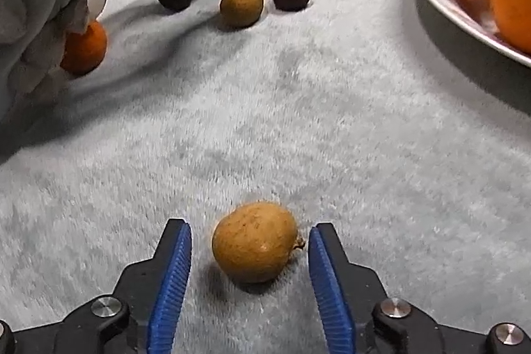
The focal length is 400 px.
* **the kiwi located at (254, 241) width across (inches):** 1.1
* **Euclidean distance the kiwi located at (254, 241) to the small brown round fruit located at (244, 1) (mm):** 150
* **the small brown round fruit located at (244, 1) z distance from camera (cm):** 22.0
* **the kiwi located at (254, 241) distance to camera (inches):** 4.6
